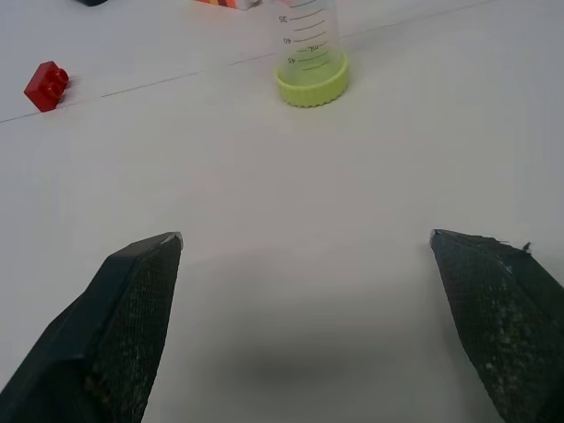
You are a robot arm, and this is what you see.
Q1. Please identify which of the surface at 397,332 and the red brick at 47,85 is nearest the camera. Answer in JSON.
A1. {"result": "surface at 397,332"}

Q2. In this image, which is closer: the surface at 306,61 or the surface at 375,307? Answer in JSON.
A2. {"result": "surface at 375,307"}

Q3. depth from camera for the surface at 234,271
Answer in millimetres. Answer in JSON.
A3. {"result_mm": 119}

